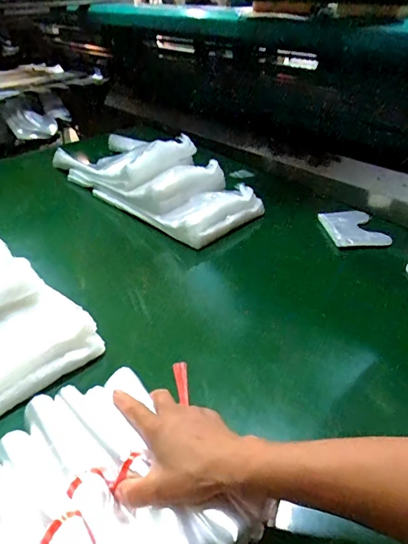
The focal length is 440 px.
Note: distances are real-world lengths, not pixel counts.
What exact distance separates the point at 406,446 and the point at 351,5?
65.2cm

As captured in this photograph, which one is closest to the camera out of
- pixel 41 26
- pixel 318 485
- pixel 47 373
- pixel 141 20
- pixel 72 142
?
pixel 318 485

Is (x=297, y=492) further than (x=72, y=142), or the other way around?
(x=72, y=142)

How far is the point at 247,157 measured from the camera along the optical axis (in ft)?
3.396

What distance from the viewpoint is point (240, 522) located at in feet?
1.163

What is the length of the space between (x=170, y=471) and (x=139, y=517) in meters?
0.048

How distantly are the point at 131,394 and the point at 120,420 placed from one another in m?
0.032

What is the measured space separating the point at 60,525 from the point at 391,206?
2.403 feet

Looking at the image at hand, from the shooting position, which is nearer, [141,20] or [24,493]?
[24,493]

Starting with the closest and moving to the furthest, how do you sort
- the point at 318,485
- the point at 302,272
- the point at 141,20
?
1. the point at 318,485
2. the point at 302,272
3. the point at 141,20

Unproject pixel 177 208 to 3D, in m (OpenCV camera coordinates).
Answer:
(-0.050, -0.121, 0.826)

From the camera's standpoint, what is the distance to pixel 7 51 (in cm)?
165.2

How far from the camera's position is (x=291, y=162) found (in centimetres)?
94.0

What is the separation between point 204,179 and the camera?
33.81 inches

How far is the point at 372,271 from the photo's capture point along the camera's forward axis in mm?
734

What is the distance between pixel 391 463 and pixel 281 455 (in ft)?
0.260

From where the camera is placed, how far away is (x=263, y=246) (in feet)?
2.682

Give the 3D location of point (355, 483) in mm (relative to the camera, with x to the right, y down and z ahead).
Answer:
(110, 154, 318)

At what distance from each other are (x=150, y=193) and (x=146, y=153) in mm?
102

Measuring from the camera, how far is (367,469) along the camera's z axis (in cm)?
32.0

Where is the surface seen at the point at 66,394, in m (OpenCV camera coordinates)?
(-0.139, 0.124, 0.441)

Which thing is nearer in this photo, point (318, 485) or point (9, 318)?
point (318, 485)

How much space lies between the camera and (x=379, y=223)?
0.838 m
